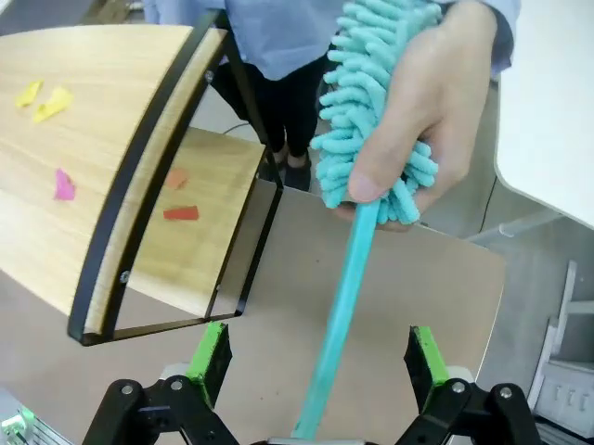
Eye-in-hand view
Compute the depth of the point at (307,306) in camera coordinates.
48.6 cm
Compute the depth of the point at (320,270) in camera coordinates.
49.5 cm
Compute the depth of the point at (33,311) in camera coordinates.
51.0 cm
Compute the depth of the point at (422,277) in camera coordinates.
48.4 cm
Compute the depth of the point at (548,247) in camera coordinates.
127.9 cm
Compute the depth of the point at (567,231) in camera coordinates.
128.5 cm
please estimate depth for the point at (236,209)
35.1 cm
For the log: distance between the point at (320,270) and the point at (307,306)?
5.7 cm
